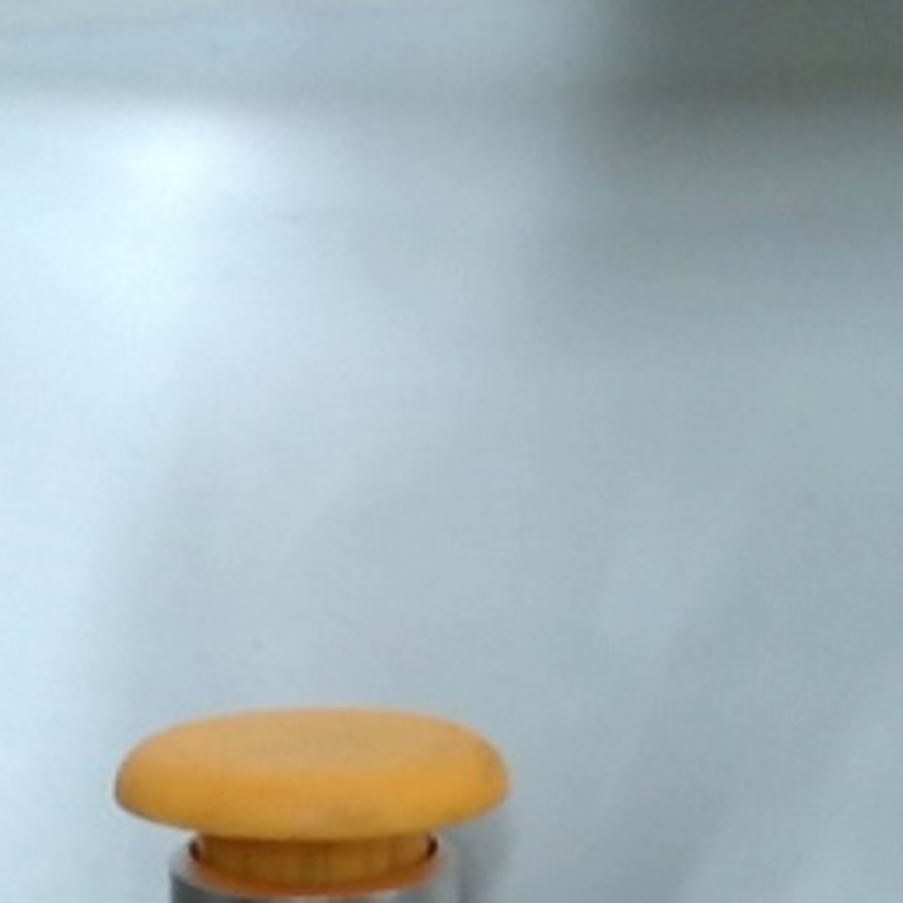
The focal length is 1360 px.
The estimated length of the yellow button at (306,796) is 40 millimeters.
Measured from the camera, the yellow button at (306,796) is 135 millimeters away.
